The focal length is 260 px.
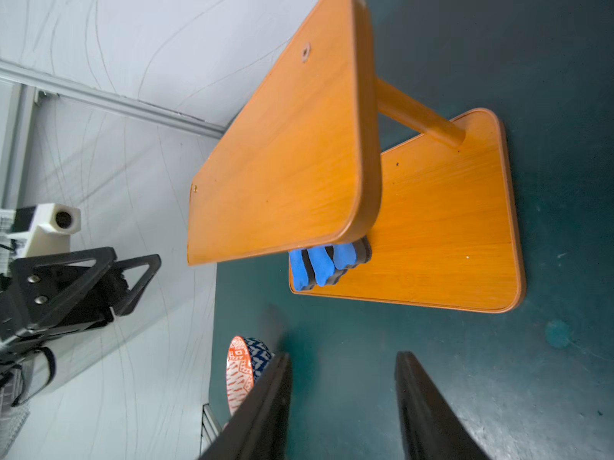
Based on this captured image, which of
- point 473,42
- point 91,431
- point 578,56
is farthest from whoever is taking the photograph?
point 91,431

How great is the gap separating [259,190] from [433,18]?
22.8 cm

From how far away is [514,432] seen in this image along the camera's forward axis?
0.153 m

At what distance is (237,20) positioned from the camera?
439mm

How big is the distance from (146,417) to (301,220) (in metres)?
0.802

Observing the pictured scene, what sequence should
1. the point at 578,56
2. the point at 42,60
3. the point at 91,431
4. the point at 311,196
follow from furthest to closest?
the point at 91,431 > the point at 42,60 > the point at 578,56 > the point at 311,196

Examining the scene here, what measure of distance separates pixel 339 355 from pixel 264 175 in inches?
8.78

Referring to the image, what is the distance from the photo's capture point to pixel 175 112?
0.729 metres

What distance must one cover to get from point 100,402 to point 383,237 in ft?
2.474

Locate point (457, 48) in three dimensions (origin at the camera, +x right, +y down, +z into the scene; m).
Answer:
(0.128, -0.144, 0.205)

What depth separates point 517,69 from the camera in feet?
0.541

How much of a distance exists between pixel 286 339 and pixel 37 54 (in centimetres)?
70.0

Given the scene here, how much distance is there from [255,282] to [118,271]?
0.737 ft

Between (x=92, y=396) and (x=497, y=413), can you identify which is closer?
(x=497, y=413)

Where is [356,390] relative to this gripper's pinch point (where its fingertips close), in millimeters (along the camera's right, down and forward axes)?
(38, 107, 174)

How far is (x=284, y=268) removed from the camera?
42.0 cm

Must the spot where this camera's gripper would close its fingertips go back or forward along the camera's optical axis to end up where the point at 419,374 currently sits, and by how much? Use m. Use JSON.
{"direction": "back", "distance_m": 0.017}

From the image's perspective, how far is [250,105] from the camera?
0.624ft

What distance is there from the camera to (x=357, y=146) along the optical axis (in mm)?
94

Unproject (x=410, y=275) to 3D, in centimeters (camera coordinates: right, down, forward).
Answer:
(9.2, 3.7, 22.1)

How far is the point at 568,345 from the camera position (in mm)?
134

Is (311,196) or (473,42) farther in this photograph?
(473,42)

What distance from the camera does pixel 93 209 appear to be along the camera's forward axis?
65.4 centimetres

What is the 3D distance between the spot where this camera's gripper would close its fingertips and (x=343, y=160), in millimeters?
75

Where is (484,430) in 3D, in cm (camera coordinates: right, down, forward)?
(12.2, 12.8, 16.7)

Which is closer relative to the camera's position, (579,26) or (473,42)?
(579,26)

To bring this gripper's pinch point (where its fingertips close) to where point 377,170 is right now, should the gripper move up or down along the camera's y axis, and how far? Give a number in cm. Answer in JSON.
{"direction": "up", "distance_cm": 7.0}
